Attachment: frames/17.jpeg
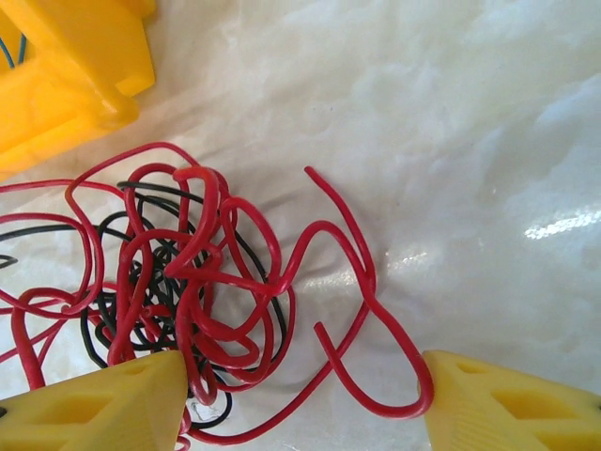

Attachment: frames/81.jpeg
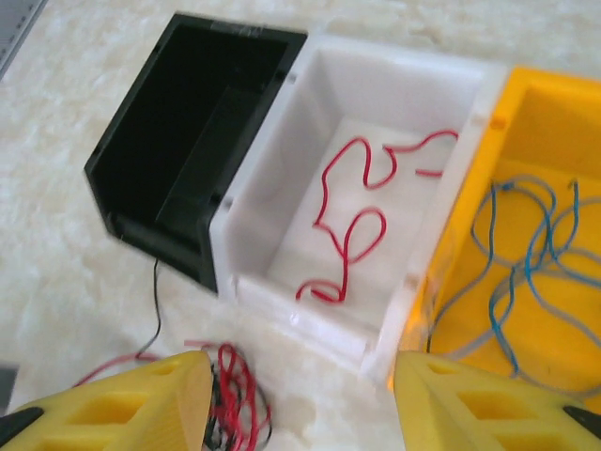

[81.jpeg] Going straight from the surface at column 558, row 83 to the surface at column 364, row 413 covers 0.215 meters.
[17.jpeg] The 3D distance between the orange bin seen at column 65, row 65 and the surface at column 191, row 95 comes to 0.045 meters.
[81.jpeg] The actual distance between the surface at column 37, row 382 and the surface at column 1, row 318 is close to 0.084 meters.
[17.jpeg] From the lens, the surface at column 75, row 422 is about 0.071 meters away.
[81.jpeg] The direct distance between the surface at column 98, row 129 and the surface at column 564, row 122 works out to 0.409 meters.
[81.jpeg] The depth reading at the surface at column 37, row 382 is 0.320 meters.
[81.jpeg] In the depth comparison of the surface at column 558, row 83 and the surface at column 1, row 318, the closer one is the surface at column 558, row 83.
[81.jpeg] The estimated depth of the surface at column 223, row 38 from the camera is 0.268 meters.
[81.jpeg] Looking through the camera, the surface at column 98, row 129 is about 0.390 meters away.
